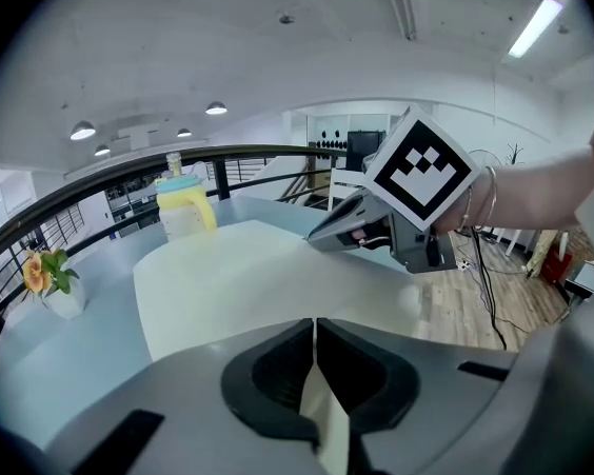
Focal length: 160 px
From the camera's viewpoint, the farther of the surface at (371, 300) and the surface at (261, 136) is the surface at (261, 136).
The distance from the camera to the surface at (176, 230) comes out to 295mm.
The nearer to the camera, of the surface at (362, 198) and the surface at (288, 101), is the surface at (362, 198).
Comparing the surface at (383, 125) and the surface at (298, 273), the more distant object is the surface at (383, 125).
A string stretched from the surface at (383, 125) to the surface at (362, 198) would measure 5392mm.
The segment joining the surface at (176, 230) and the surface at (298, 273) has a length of 288mm.
